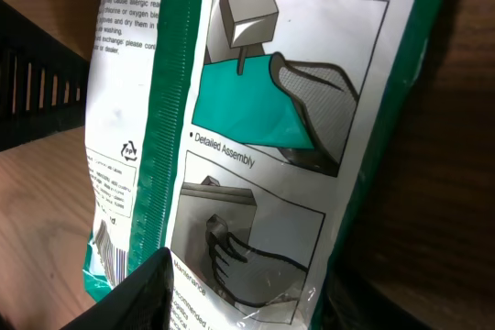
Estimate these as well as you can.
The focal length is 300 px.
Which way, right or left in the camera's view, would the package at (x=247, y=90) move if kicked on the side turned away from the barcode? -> left
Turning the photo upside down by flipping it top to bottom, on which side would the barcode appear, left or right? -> left
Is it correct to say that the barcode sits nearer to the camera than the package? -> no
